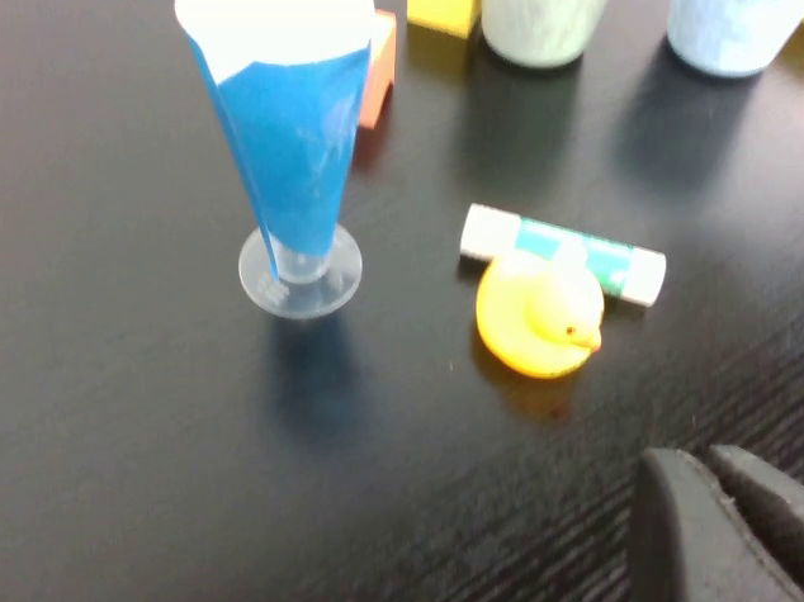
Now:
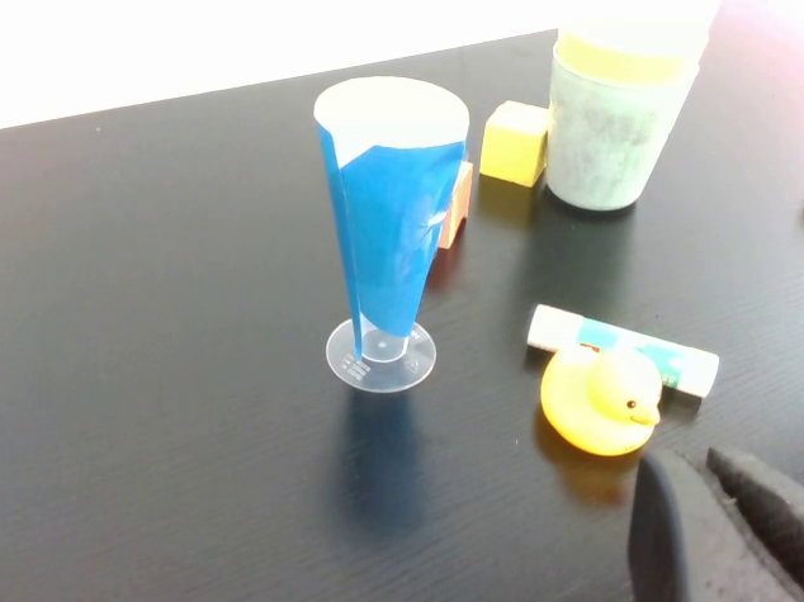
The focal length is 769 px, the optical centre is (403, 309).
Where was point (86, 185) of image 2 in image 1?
out of view
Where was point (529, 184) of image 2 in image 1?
[464, 31]
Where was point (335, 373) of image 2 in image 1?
[250, 297]
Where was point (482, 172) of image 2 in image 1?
[410, 18]
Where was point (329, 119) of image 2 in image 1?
[194, 26]
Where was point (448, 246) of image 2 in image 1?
[372, 124]
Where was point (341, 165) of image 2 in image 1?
[218, 81]
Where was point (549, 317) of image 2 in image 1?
[483, 221]
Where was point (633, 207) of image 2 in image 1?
[581, 58]
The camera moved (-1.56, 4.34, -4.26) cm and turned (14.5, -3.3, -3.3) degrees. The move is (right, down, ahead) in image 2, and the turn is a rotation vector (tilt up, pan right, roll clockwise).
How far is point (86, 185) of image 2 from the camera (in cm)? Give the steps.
Same point in image 1: out of view, so can't triangulate
Estimated depth: about 48.0 cm
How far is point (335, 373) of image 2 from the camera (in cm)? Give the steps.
Same point in image 1: (250, 297)
Lens distortion: small
Corrected for the turn = (250, 297) rotated by (-14.5, 3.3, 3.3) degrees = (288, 486)
Parallax in y = 486 - 373 = 113 px
Pixels from centre = 486 - 309 = 177 px
Depth = (focal length * move down - pixels from centre * move ahead) / parallax = (769 * 4.34 - 177 * (-4.26)) / 113 = (3337.46 - (-754.02)) / 113 = 4091.48 / 113 = 36.2 cm
